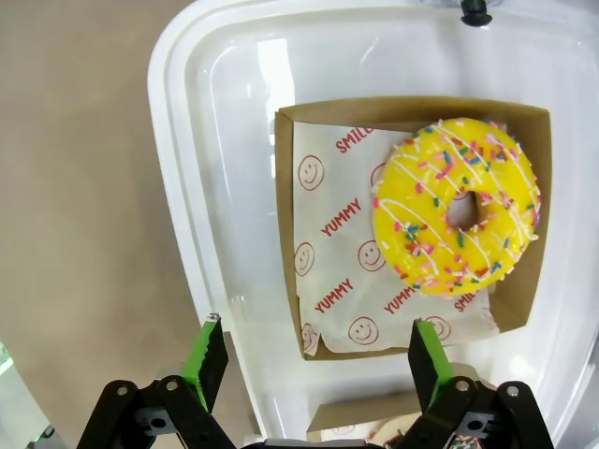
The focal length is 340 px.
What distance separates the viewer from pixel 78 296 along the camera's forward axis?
212mm

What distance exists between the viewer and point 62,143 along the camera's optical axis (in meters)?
0.18

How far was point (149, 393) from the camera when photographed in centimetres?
9.5

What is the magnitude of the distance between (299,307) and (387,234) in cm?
6.3

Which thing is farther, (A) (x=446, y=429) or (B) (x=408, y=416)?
(B) (x=408, y=416)

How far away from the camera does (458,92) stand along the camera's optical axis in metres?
0.16

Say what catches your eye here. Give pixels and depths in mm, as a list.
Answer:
- yellow sprinkled donut (457, 217): 170 mm

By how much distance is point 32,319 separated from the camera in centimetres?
22.2

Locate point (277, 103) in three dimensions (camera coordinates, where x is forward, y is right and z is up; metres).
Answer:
(0.163, -0.011, 0.065)

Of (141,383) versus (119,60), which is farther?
(141,383)

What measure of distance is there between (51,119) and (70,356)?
195 mm

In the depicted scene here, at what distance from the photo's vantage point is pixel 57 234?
19.7 cm

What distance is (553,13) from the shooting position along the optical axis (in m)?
0.13

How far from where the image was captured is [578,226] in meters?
0.18

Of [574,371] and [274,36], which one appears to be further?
[574,371]

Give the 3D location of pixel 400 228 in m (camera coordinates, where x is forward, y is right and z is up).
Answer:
(0.154, 0.047, 0.002)

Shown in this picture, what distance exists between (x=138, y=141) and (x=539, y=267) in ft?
0.80

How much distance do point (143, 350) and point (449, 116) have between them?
0.25m
